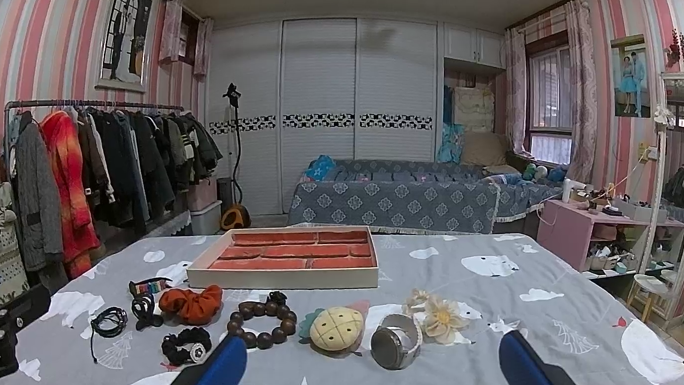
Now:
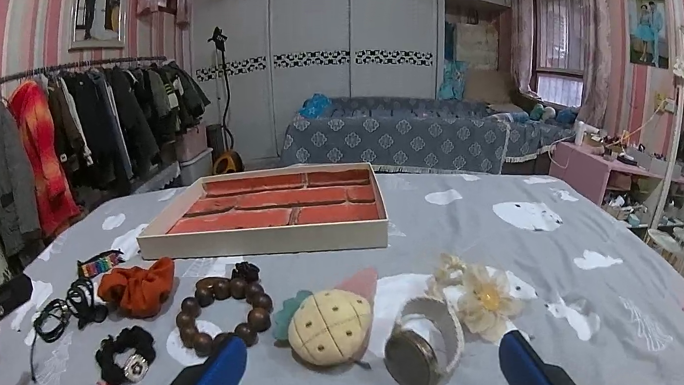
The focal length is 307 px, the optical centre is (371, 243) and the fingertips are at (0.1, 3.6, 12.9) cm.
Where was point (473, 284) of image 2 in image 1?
[432, 308]
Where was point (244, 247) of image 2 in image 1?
[271, 283]
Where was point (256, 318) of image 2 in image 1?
[287, 325]
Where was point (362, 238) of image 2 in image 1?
[359, 280]
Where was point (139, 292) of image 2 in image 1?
[197, 305]
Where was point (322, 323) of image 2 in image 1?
[332, 323]
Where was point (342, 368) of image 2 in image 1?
[344, 354]
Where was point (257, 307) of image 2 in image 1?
[286, 319]
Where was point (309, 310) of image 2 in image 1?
[324, 317]
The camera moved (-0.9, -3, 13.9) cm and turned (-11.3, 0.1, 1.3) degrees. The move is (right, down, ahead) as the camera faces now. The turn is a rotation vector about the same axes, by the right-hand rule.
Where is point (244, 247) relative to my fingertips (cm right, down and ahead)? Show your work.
In image 1: (271, 283)
Lens distortion: too large to triangulate
Depth ≈ 33.8 cm
Right of the camera ≈ -14.8 cm
Down from the camera ≈ 0.6 cm
From the fingertips = (right, down, depth) − fingertips = (-14.8, 0.6, 33.8) − (0.1, 3.6, 12.9) = (-14.9, -3.0, 20.9) cm
Would the fingertips close on that exact spot? no
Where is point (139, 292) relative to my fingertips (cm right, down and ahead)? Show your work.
In image 1: (197, 305)
Lens distortion: too large to triangulate
Depth ≈ 23.9 cm
Right of the camera ≈ -23.1 cm
Down from the camera ≈ 4.9 cm
From the fingertips = (right, down, depth) − fingertips = (-23.1, 4.9, 23.9) − (0.1, 3.6, 12.9) = (-23.2, 1.3, 11.0) cm
Would the fingertips close on that exact spot? no
